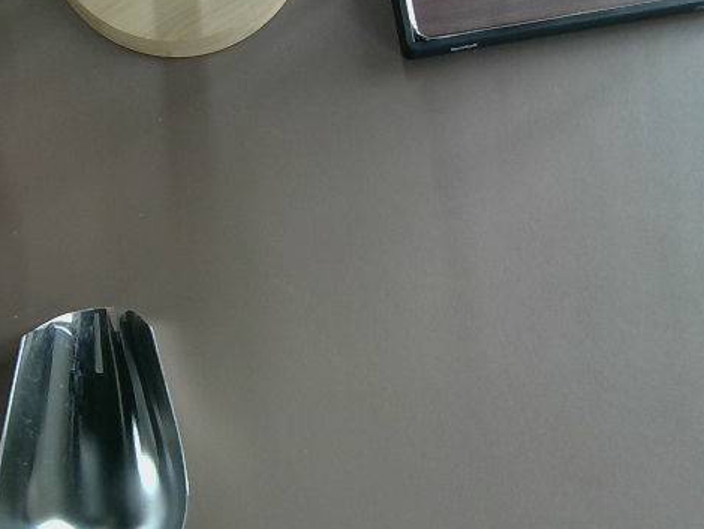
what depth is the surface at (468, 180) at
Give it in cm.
Around 40.8 cm
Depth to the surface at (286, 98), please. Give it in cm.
Around 40.3 cm
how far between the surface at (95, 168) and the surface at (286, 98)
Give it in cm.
Around 11.9 cm
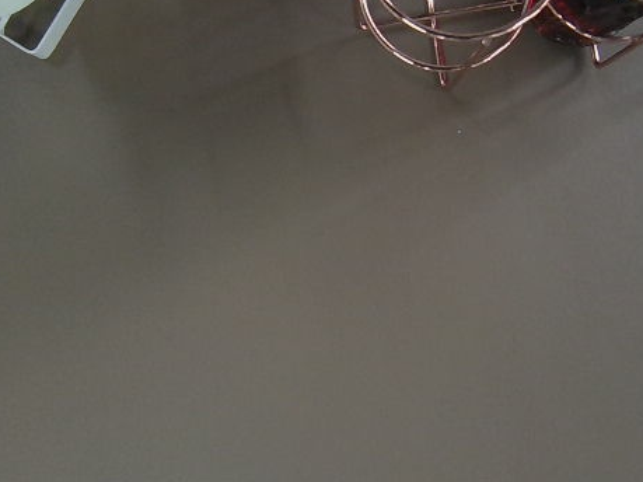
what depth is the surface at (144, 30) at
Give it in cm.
Around 38.6 cm
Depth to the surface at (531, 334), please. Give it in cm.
Around 37.7 cm
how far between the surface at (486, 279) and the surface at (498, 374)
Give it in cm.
Around 5.7 cm
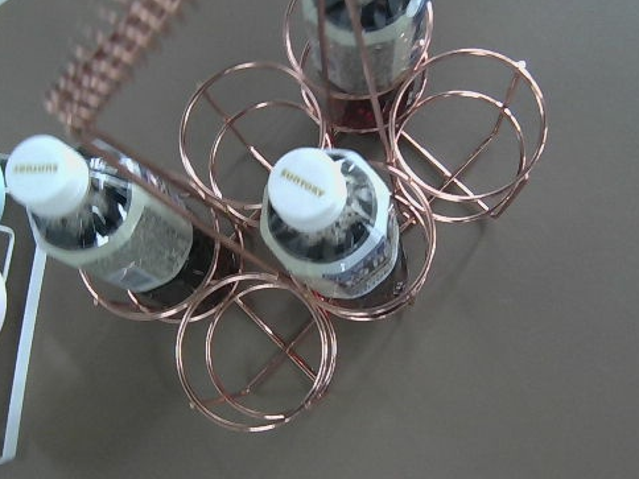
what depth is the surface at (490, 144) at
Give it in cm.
Around 46.1 cm
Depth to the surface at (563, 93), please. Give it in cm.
Around 46.0 cm
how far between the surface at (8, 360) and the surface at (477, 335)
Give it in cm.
Around 35.7 cm
